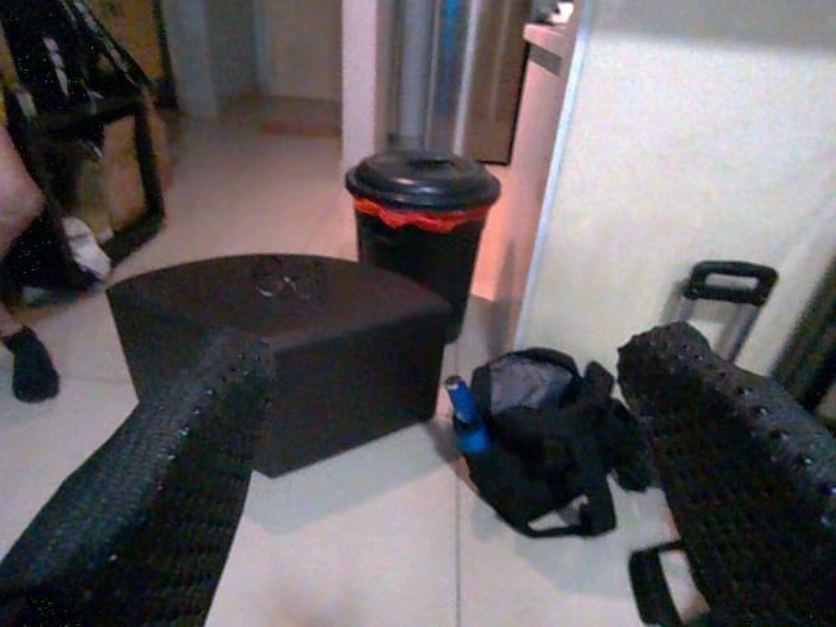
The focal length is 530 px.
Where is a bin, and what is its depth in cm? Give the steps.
Location: (422, 203)
Edge pixels: (356, 221), (476, 255)
Apparent span = √((476 - 356)² + (255 - 221)²) = 125 px
Actual span ≈ 27.2 cm
Distance = focal length × actual span / apparent span = 530 × 27.2 / 125 = 115.3 cm
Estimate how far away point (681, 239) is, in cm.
94.0
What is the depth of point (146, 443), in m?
0.07
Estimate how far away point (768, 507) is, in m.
0.07
